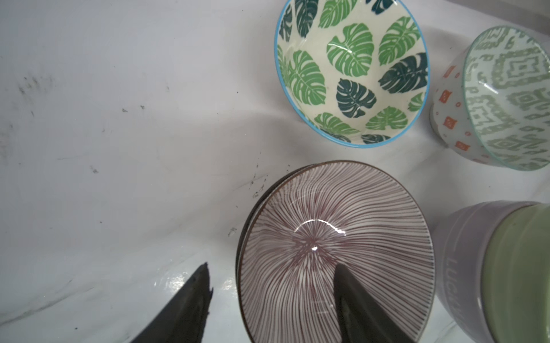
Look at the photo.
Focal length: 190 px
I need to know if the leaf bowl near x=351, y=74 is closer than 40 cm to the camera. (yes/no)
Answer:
Yes
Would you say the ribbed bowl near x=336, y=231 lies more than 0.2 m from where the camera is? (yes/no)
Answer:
No
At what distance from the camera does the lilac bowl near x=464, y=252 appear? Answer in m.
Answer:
0.142 m
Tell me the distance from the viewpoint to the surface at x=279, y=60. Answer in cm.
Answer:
12.8 cm
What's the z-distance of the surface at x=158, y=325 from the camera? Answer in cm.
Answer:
6.1 cm
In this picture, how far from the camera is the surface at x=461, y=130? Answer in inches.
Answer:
6.4 in
